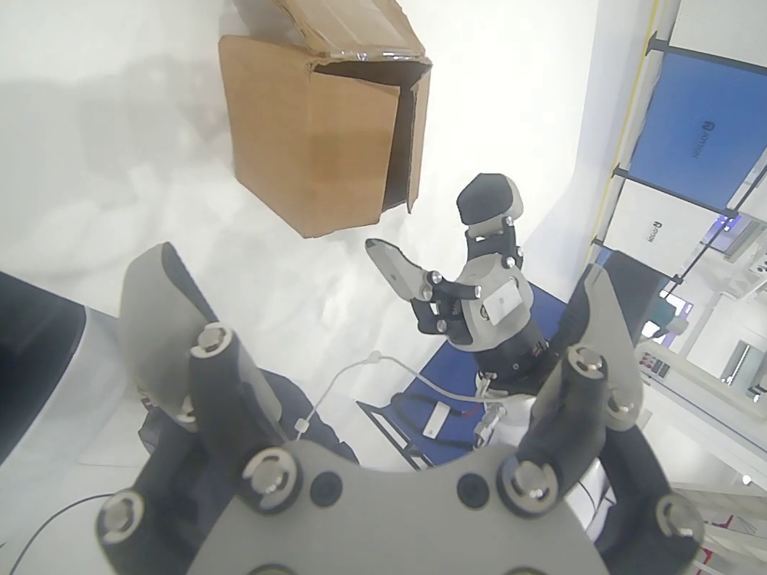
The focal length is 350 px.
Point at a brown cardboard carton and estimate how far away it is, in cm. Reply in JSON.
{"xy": [327, 119], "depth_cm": 14.7}
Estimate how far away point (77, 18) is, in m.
0.131
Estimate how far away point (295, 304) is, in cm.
31.2
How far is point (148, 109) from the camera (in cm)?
16.5
